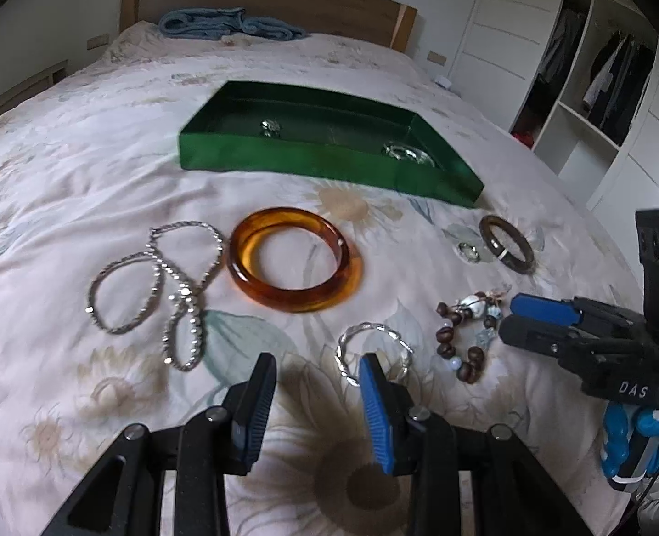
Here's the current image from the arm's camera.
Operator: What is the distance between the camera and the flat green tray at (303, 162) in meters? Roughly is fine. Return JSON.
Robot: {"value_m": 0.23}
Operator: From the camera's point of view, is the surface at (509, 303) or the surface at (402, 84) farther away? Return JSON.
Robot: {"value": "surface at (402, 84)"}
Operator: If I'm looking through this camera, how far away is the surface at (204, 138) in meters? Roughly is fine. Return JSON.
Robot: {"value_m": 0.20}
